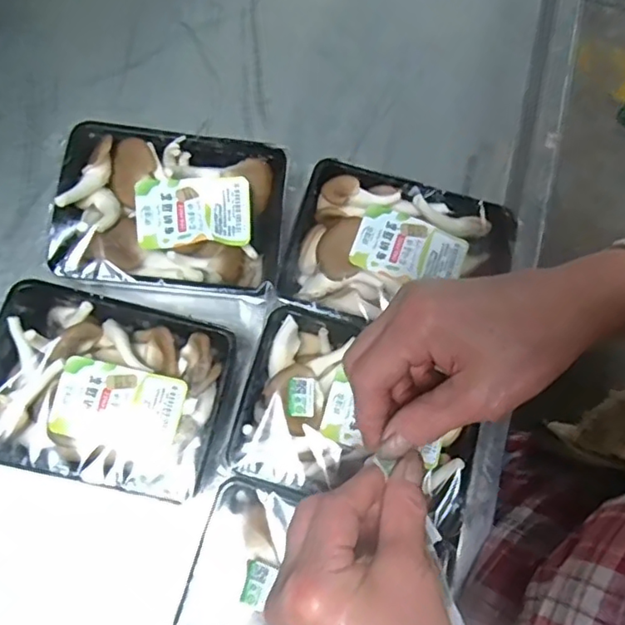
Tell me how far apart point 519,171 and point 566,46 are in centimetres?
12.0

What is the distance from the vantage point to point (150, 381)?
1.292 feet

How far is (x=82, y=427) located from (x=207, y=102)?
0.978 ft

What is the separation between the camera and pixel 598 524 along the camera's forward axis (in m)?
0.245

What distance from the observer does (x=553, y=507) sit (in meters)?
0.367

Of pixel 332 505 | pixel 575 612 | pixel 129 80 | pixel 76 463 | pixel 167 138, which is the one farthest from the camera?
pixel 129 80

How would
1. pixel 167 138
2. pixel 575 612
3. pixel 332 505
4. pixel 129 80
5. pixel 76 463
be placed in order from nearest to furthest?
pixel 575 612, pixel 332 505, pixel 76 463, pixel 167 138, pixel 129 80

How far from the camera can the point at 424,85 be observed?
1.756 feet

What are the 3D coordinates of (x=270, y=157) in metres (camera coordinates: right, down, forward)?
(-0.032, -0.119, 0.454)

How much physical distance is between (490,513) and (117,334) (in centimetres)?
28.7

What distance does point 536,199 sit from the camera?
0.471 m

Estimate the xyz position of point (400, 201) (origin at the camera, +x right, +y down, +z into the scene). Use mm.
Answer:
(66, -84, 445)

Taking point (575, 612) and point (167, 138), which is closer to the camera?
point (575, 612)

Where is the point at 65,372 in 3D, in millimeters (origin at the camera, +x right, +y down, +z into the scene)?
(-162, 40, 388)

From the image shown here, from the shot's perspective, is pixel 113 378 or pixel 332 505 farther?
pixel 113 378

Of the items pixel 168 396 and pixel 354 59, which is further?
pixel 354 59

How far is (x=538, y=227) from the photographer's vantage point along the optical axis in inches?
17.97

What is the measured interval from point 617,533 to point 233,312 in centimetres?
27.3

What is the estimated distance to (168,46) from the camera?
53.1cm

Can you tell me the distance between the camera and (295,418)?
0.398 meters

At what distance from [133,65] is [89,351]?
0.268 metres

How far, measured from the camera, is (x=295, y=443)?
39.7 cm

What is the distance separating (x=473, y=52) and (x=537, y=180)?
153 millimetres
